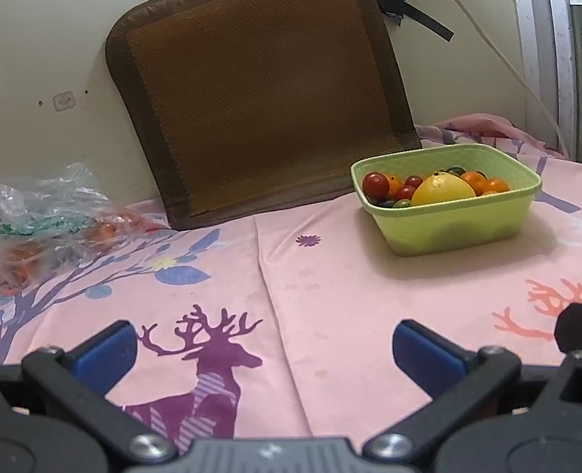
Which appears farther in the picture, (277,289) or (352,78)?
(352,78)

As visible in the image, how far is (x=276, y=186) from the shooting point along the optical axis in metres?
0.574

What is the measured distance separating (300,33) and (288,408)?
0.475 metres

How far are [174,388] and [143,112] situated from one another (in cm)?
41.0

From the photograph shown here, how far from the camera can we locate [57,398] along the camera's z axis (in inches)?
2.73

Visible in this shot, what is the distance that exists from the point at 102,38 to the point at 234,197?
30.5 centimetres

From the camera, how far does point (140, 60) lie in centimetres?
49.9

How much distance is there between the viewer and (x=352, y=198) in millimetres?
501

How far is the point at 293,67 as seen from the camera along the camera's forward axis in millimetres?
532

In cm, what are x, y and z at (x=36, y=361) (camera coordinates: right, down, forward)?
(-6.2, 3.1, 8.3)

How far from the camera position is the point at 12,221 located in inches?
17.27

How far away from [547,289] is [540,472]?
28.1 centimetres

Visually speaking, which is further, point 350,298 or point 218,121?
point 218,121

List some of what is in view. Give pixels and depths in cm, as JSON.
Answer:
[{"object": "cushion", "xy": [260, 83], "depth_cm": 53.5}, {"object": "large fruit", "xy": [441, 190], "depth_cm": 34.1}, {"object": "bedsheet", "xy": [315, 291], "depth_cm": 34.0}, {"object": "plastic bag", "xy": [35, 214], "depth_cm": 46.3}, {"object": "basket", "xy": [452, 225], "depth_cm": 33.2}]

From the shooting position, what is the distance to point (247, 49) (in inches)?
20.22

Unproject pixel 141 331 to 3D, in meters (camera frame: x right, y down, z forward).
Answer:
(-0.128, 0.083, 0.330)

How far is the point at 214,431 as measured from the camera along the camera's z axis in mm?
226

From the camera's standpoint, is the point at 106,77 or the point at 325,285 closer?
the point at 325,285
